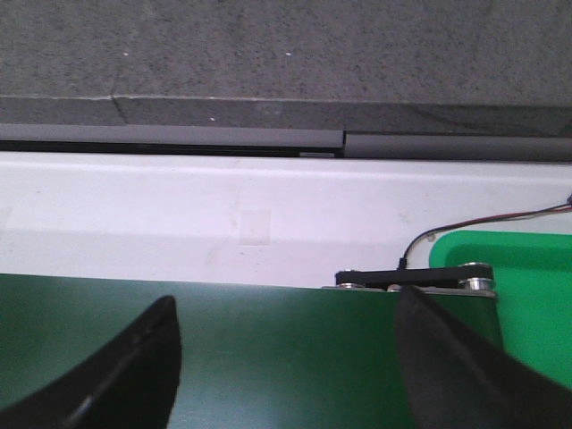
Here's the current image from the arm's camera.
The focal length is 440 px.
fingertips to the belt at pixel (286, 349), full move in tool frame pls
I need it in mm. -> The hand-frame displacement from the fingertips to the belt at pixel (286, 349) is 1 mm left, 132 mm down and 154 mm forward.
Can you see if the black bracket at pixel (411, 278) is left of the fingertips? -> No
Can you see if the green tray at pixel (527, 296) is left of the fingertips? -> No
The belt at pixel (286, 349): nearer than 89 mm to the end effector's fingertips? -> No
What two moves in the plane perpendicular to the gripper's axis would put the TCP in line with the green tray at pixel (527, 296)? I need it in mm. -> The sideways and vertical offset from the gripper's axis to the green tray at pixel (527, 296) is 208 mm right and 136 mm down.
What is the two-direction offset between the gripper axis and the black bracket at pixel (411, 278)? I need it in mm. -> It's 95 mm right and 99 mm down in the gripper's frame.
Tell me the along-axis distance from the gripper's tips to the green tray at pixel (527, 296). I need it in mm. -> Approx. 226 mm.
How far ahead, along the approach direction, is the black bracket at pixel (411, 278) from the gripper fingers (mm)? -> Close to 193 mm.
